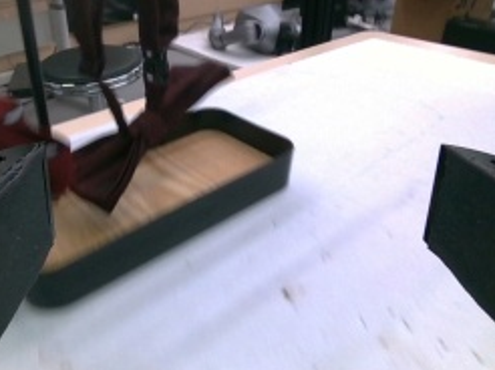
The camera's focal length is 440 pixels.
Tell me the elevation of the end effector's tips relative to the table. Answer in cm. approximately 12 cm
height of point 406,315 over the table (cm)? approximately 0 cm
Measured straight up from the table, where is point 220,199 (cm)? approximately 2 cm
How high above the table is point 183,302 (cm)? approximately 0 cm
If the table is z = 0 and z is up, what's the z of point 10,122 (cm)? approximately 9 cm
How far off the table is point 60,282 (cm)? approximately 2 cm
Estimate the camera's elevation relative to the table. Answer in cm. approximately 18 cm
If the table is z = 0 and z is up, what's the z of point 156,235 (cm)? approximately 2 cm
